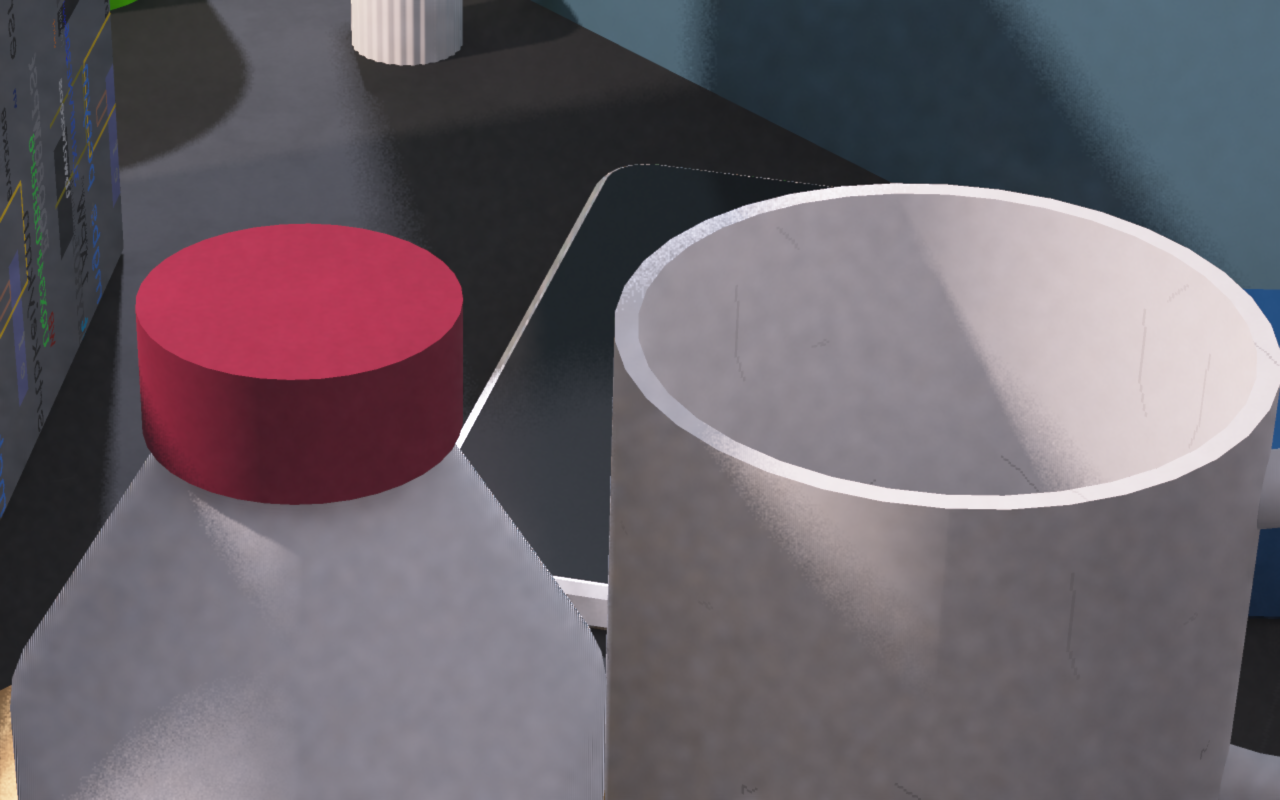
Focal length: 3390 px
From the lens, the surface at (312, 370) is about 0.300 metres away.
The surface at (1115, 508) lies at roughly 0.397 metres from the camera.
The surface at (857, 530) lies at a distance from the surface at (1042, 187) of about 0.232 metres.
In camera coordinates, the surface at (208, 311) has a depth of 0.309 metres.
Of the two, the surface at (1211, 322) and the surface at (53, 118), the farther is the surface at (53, 118).
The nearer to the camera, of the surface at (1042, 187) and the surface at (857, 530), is the surface at (857, 530).
